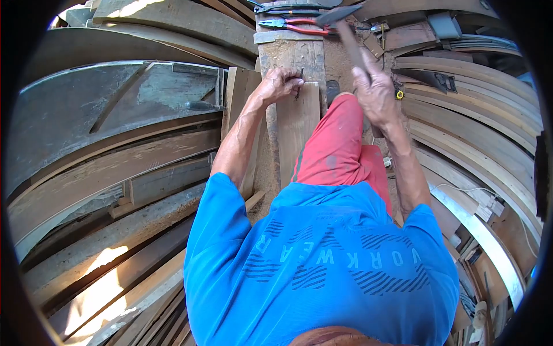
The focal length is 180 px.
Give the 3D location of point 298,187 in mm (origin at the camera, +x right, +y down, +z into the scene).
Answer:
(57, 30, 458)

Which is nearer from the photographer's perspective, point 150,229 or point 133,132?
point 133,132

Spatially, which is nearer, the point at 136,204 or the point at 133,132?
the point at 133,132

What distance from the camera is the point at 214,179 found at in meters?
0.351

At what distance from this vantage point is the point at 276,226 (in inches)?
11.64

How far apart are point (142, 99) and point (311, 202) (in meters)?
0.544

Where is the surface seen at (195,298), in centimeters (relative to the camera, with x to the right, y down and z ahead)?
(-9.9, 14.9, 16.1)

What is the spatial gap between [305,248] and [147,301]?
2.466 ft

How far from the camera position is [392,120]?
0.250m

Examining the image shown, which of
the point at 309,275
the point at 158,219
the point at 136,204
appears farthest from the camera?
the point at 158,219

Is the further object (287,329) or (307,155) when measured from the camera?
(307,155)

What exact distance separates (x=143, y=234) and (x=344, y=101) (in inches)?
31.42

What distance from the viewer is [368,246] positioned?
9.57 inches

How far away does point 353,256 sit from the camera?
0.231 m

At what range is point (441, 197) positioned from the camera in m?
0.940

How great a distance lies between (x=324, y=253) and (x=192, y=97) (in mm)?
618

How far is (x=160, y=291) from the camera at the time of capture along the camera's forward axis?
518mm

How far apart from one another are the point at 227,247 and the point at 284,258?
0.084 metres

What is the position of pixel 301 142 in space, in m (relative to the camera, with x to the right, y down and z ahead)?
(0.072, -0.098, 0.509)

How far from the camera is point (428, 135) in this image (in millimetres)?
861

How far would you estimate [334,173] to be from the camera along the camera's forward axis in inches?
17.45

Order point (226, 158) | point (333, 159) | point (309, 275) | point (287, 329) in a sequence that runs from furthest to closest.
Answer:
point (333, 159) > point (226, 158) > point (309, 275) > point (287, 329)

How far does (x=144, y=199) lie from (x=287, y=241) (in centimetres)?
56.8
